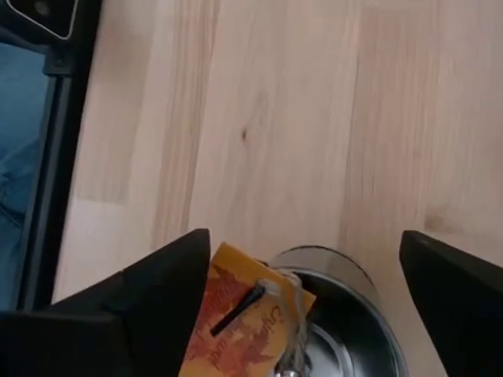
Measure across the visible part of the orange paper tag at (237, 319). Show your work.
Actual size ≈ 2.5 cm
Opposite edges: (201, 309), (285, 333)
Size in the image = √((285 - 201)² + (333 - 309)²) = 87 px
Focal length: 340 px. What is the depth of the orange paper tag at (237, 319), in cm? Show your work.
Distance from the camera = focal length · actual size / size in the image = 340 · 2.5 / 87 = 9.8 cm
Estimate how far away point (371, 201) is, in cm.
19.5
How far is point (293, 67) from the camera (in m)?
0.211
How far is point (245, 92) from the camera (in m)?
0.216
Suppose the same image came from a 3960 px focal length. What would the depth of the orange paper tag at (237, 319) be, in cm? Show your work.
Distance from the camera = focal length · actual size / size in the image = 3960 · 2.5 / 87 = 113.8 cm
